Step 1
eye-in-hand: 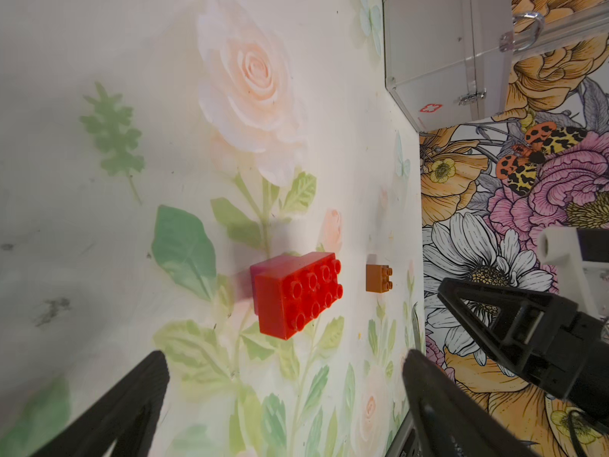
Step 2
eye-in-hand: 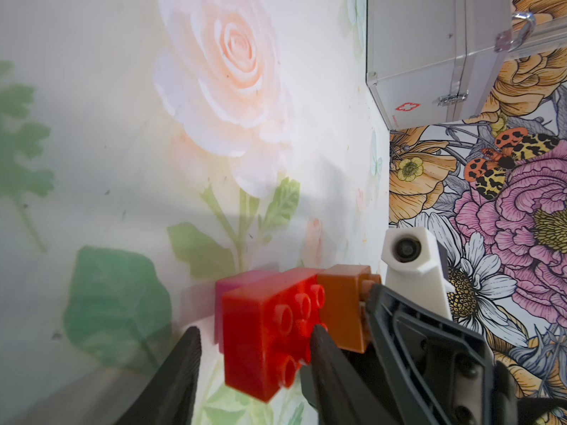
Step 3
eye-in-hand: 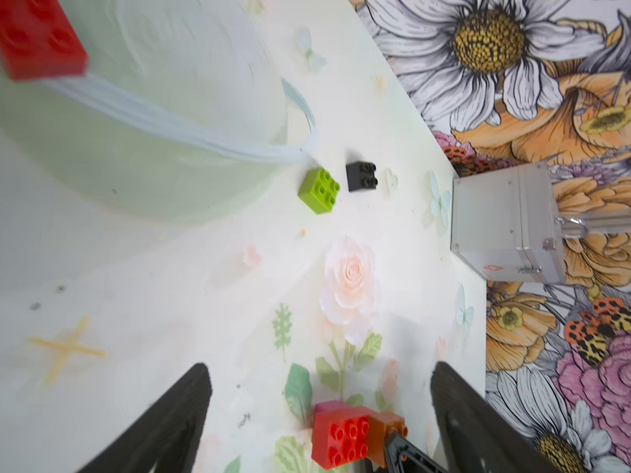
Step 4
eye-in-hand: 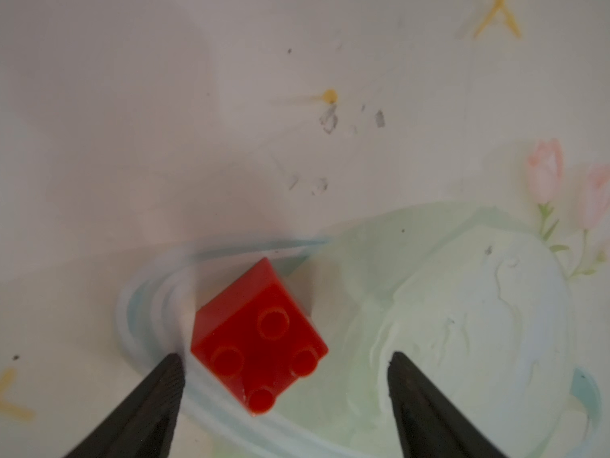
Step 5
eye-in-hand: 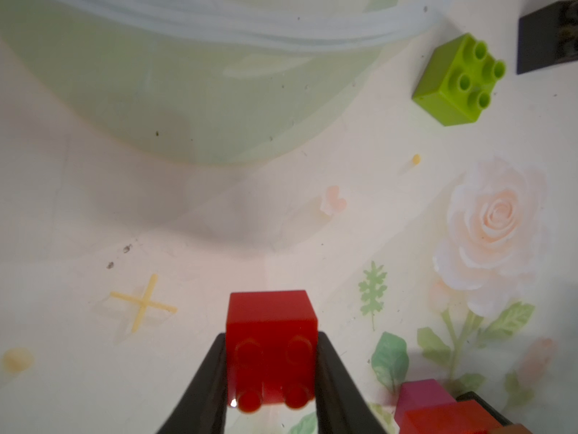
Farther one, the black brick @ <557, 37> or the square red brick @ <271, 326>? the black brick
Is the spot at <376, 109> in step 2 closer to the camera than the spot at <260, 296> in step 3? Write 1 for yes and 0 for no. 0
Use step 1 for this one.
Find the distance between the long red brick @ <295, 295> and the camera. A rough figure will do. around 14 centimeters
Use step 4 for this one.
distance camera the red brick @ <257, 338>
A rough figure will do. around 9 centimeters
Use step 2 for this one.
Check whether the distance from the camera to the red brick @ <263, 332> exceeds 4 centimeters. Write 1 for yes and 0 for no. 1
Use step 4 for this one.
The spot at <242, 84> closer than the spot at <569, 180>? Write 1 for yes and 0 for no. 1
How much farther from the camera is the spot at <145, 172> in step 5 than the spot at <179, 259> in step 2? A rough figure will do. 2 centimeters
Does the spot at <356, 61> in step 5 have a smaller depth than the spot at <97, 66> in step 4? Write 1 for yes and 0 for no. 0
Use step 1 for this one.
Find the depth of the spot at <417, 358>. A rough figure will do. around 10 centimeters
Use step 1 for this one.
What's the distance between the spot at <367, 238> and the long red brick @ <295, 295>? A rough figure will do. around 22 centimeters
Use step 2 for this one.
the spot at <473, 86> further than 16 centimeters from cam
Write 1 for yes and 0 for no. 1
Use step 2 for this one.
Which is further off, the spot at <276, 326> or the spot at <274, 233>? the spot at <274, 233>
